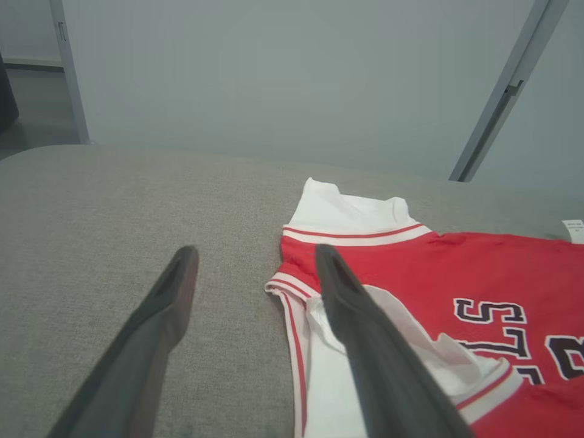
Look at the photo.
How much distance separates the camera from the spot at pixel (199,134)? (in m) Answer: The spot at pixel (199,134) sits about 0.725 m away.
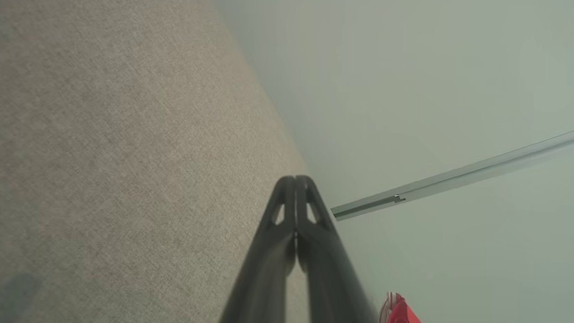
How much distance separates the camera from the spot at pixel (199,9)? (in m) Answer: The spot at pixel (199,9) sits about 0.379 m away.
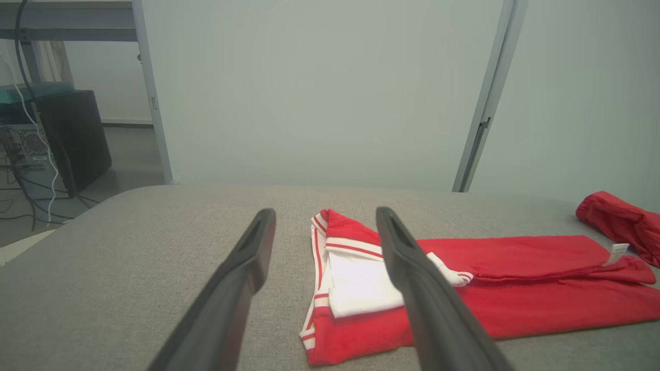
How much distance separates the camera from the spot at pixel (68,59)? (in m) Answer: The spot at pixel (68,59) sits about 2.313 m away.
